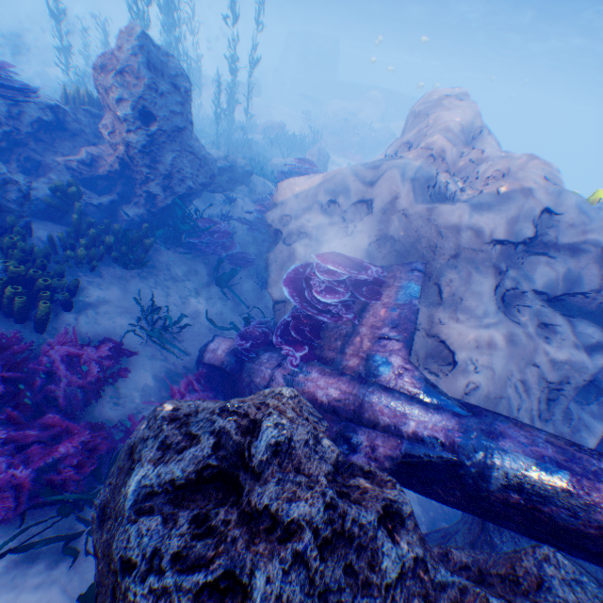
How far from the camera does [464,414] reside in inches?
121

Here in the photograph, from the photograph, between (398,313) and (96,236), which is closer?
(398,313)

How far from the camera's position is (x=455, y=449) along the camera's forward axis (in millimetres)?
2900

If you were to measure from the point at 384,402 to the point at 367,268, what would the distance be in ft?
7.49

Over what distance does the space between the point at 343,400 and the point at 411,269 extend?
245 centimetres

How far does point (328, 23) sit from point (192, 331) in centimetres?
5487

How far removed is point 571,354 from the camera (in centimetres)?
477

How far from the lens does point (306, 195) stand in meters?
7.90

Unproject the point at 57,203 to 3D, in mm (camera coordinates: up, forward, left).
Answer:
(2133, 6531, 5296)

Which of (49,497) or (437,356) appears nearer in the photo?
(49,497)

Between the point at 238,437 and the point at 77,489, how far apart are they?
3.10 m

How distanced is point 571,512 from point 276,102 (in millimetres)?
53267

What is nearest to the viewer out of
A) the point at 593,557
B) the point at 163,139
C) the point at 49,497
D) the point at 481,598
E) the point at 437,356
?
the point at 481,598

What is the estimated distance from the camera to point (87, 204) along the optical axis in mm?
7137

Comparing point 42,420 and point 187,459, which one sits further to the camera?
point 42,420

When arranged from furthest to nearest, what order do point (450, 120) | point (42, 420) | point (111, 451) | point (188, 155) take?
1. point (450, 120)
2. point (188, 155)
3. point (111, 451)
4. point (42, 420)

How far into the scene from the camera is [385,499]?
203cm

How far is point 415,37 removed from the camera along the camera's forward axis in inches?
1496

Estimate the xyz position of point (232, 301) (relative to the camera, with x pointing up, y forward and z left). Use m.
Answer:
(-0.01, 8.38, 1.93)

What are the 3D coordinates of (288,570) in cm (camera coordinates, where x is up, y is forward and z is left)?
(-139, 156, 7)

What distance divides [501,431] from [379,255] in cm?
444

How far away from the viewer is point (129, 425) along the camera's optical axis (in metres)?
4.89

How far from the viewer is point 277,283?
701cm
